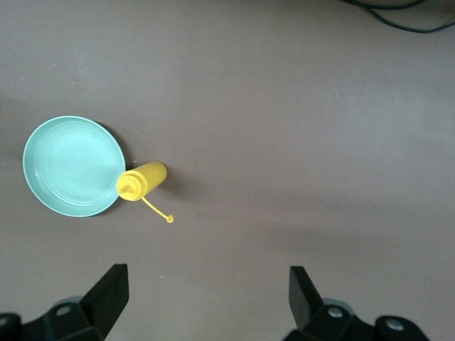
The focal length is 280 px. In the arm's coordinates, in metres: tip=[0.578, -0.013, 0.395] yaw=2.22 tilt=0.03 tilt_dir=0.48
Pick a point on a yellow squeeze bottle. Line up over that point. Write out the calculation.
Yellow squeeze bottle: at (141, 180)
Where the gripper would land: (222, 173)
Gap right in the picture ≈ -0.121 m
Gap up in the picture ≈ 0.013 m, after correcting for the viewing angle (in raw pixels, the point is below the landing spot)
Picture right, in the arm's axes = (cos(yaw), sin(yaw)) = (cos(2.22), sin(2.22)) = (-0.605, 0.797)
Picture up, in the arm's axes = (-sin(yaw), cos(yaw)) = (-0.797, -0.605)
Move = gap right * picture right + gap up * picture up = -0.121 * (-0.605, 0.797) + 0.013 * (-0.797, -0.605) = (0.063, -0.104) m
Target = tip + move = (0.578, -0.013) + (0.063, -0.104) = (0.641, -0.117) m
Distance to move = sqrt(0.063^2 + (-0.104)^2) = 0.122 m
Already lined up (within 0.02 m)? 0.122 >= 0.02, so no
